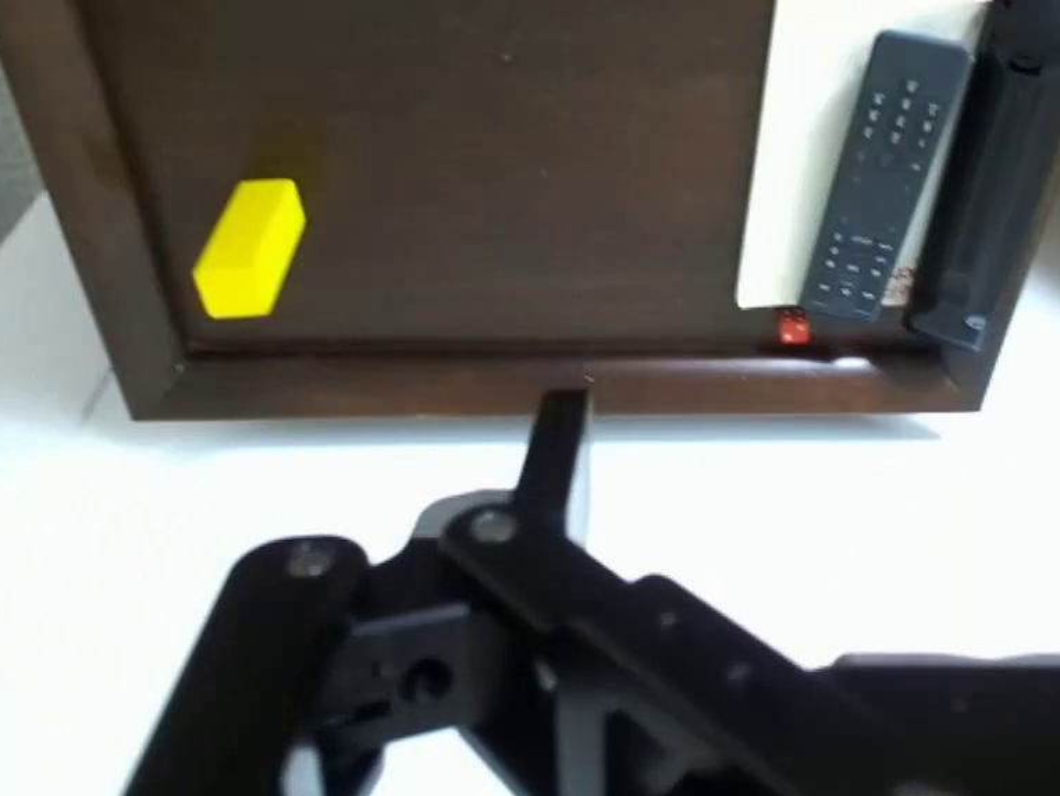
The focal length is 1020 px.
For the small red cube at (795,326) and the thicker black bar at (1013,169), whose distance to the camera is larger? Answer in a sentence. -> Out of the small red cube at (795,326) and the thicker black bar at (1013,169), the one further from the camera is the small red cube.
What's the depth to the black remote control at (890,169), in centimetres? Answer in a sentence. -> The black remote control at (890,169) has a depth from the camera of 51.0 cm.
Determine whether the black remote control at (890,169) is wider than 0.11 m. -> no
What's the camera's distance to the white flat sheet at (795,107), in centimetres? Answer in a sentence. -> The estimated depth of the white flat sheet at (795,107) from the camera is 51.8 cm.
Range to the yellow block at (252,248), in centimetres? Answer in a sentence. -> The estimated depth of the yellow block at (252,248) from the camera is 49.9 cm.
